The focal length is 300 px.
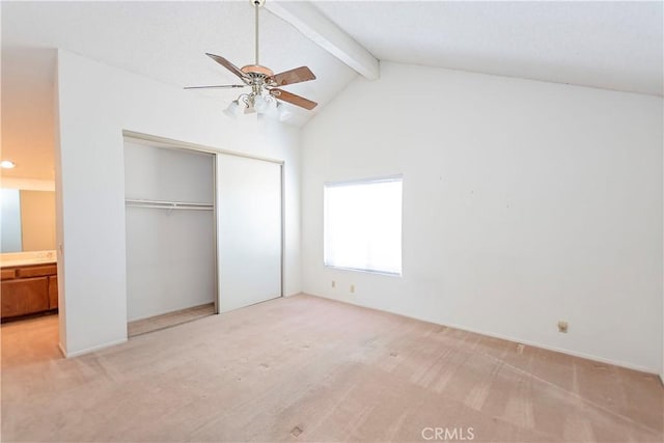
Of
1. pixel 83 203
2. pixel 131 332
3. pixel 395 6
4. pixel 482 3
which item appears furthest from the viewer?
pixel 131 332

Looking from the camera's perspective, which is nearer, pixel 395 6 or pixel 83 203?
pixel 395 6

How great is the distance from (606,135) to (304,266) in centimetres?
423

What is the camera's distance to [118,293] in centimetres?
325

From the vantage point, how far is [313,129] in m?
5.11

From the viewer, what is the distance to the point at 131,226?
3.98 meters

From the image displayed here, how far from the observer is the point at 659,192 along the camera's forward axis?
2.59 meters

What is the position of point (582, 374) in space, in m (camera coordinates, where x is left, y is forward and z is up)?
(-2.16, 2.62, -1.31)

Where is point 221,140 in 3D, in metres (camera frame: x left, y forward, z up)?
(1.50, 4.14, 1.10)

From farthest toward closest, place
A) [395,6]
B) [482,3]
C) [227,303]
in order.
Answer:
[227,303]
[395,6]
[482,3]

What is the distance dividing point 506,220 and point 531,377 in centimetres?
154

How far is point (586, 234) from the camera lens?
2889 mm

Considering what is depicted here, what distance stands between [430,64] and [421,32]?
977 millimetres

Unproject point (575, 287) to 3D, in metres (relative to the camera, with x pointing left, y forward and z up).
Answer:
(-2.37, 2.96, -0.65)

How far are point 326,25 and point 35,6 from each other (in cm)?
239

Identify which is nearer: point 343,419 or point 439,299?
point 343,419

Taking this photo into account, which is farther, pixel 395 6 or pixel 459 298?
pixel 459 298

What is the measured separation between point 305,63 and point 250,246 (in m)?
2.67

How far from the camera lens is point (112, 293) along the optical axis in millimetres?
3201

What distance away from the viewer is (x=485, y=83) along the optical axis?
3406 mm

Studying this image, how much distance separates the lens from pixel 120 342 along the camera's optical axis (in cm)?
324

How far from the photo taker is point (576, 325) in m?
2.96

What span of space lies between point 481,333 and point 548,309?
73cm
